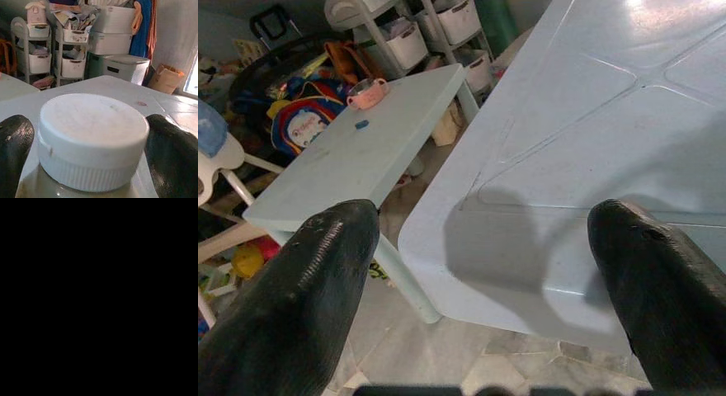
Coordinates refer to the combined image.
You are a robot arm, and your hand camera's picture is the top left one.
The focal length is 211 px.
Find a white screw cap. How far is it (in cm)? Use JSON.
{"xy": [92, 137], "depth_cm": 6.2}
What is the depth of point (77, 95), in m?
0.09
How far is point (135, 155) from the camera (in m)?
0.07
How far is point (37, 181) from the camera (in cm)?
7.5
